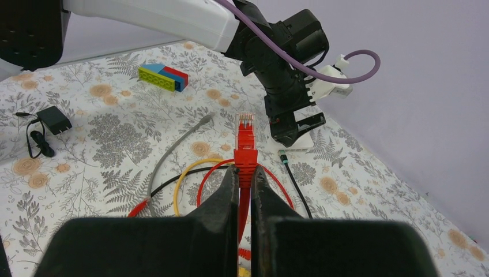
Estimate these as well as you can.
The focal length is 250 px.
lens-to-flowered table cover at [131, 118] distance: 54.7 cm.
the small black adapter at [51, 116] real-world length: 5.5 cm.
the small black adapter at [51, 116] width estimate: 3.6 cm.
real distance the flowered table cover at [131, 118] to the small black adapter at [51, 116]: 14.2 cm.
